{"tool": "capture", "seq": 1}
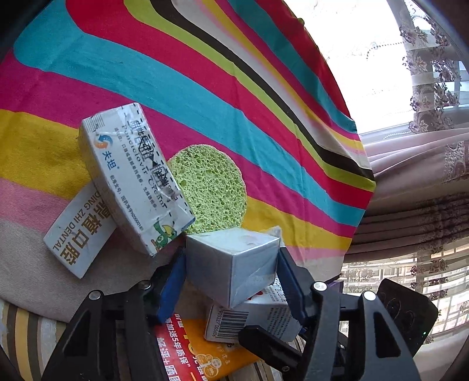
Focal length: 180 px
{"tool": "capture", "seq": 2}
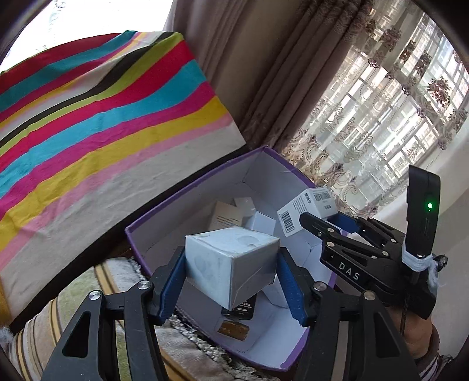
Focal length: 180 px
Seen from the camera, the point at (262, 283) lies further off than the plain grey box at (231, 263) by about 2.0 cm.
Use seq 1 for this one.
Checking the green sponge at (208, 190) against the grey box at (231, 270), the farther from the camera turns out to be the green sponge.
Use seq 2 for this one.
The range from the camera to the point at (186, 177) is 23.7 cm.
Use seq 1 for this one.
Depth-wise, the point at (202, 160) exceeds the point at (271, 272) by 3.1 cm.
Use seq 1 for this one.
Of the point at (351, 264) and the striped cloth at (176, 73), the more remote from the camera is the point at (351, 264).
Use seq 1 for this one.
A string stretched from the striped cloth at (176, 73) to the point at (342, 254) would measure 66.1 cm.
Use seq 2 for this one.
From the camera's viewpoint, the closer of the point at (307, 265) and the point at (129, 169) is the point at (129, 169).
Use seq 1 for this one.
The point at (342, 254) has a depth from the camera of 52.2 cm.
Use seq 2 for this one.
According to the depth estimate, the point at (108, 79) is 28.8 cm from the camera.
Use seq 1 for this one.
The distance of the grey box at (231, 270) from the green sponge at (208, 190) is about 7.1 cm.
